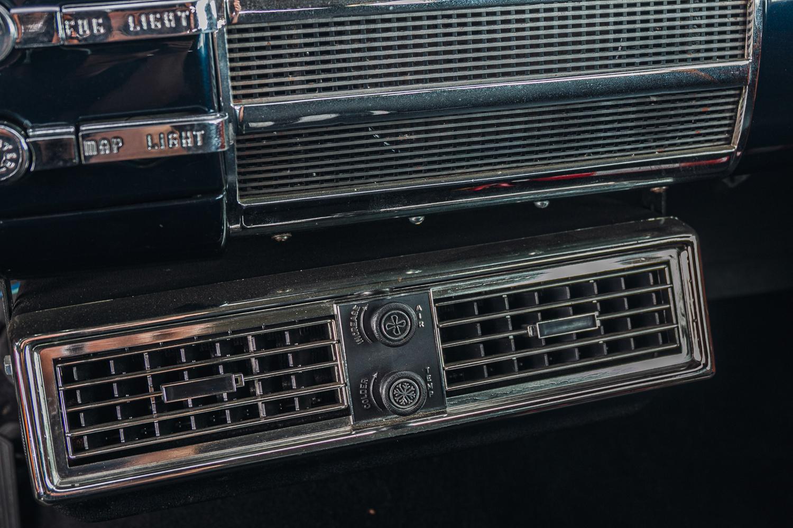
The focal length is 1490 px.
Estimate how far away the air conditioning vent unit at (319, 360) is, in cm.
83.0
